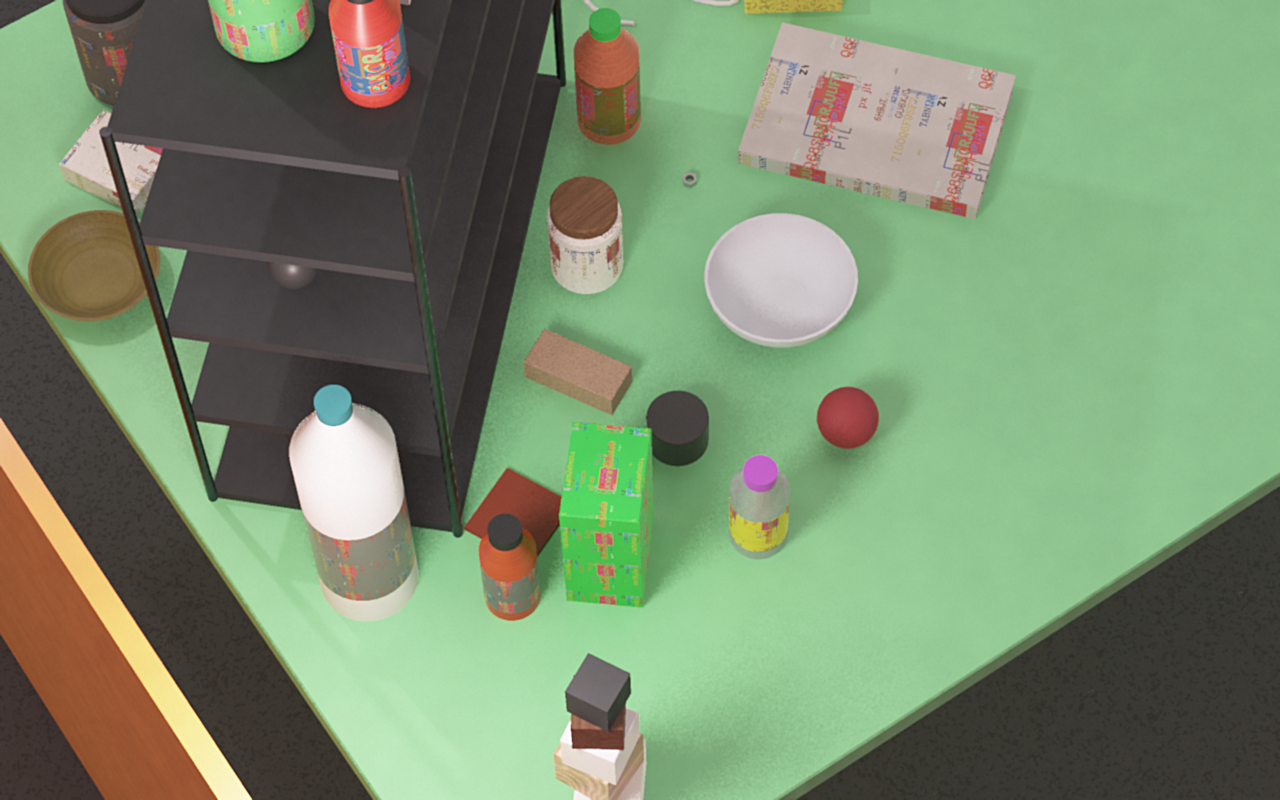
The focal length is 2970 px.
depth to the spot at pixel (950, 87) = 2.89 m.
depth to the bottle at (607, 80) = 2.80 m.
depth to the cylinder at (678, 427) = 2.68 m.
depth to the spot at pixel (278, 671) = 3.52 m.
